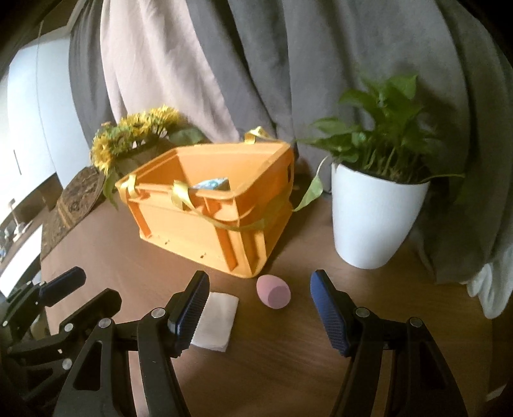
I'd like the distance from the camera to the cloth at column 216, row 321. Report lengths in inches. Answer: 8.9
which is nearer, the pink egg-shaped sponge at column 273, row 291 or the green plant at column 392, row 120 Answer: green plant
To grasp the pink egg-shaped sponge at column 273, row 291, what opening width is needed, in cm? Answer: 4.3
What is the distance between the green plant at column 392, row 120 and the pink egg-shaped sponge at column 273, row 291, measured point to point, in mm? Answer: 226
